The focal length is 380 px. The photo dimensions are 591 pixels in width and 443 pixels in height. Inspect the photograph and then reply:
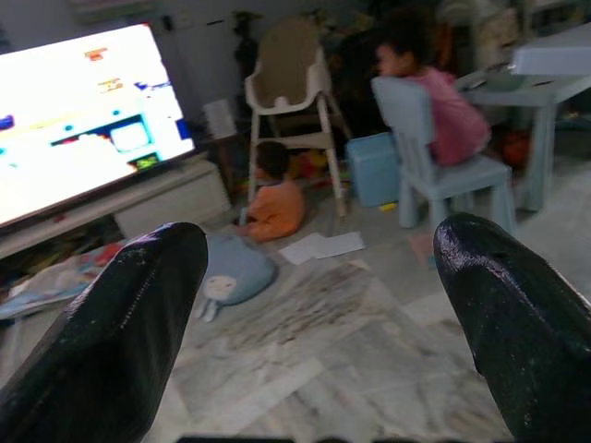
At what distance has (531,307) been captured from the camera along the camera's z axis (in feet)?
0.207

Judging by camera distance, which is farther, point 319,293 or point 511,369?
point 319,293

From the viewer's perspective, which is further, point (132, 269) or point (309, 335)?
point (309, 335)

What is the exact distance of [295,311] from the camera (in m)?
1.273

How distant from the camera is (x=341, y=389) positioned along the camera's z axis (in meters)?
0.988

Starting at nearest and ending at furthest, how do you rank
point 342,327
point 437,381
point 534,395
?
point 534,395, point 437,381, point 342,327

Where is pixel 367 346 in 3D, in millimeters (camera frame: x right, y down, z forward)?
(205, 363, 1083)

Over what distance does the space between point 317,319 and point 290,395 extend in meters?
0.270

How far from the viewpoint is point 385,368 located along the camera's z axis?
3.311ft

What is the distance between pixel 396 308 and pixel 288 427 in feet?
1.569

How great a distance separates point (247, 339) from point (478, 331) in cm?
120.9

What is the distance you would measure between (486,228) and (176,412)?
1.160 metres

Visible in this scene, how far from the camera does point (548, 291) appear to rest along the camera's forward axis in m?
0.063

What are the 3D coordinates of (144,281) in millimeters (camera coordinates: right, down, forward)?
(-28, 11, 68)

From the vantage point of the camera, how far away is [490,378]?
0.077m

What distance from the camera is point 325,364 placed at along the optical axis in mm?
1065

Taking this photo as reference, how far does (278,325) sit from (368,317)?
0.296 meters

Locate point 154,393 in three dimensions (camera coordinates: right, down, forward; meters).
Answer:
(-0.028, 0.033, 0.072)

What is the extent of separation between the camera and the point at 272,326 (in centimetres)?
123.9

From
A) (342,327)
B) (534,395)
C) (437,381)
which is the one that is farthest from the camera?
(342,327)

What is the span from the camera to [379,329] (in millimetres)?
1122

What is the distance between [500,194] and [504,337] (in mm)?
1380

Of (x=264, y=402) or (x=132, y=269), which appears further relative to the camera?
(x=264, y=402)
